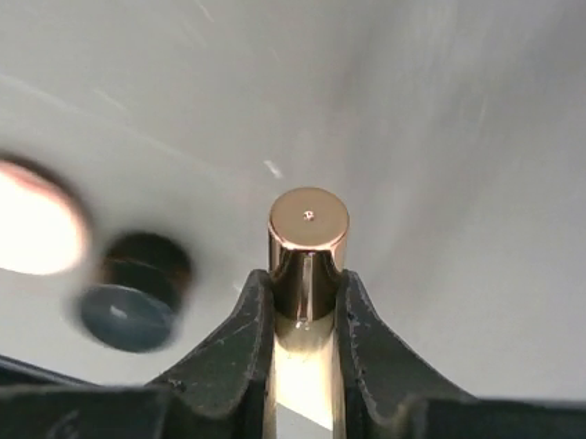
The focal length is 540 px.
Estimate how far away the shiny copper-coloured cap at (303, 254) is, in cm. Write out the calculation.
Real size ≈ 1.6 cm
Opposite edges: (269, 250), (343, 259)
Apparent size = sqrt((343 - 269)^2 + (259 - 250)^2) = 75 px
Distance from the camera = focal length * real size / apparent size = 540 * 1.6 / 75 = 11.5 cm
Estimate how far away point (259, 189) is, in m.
0.22
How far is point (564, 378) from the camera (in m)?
0.28
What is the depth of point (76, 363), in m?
0.30
